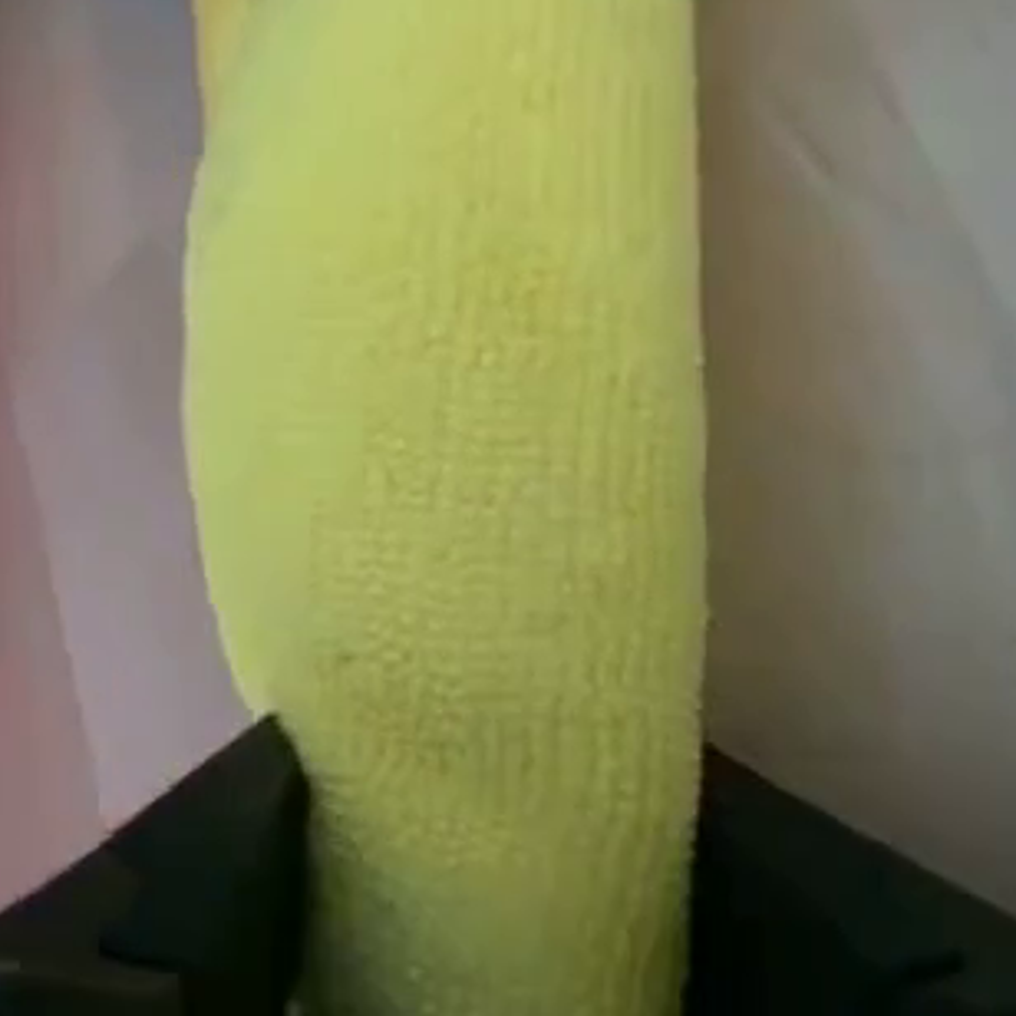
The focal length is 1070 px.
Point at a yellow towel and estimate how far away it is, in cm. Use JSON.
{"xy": [446, 249], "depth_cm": 8.1}
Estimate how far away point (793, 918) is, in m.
0.069
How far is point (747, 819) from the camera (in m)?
0.078
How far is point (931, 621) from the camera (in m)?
0.088
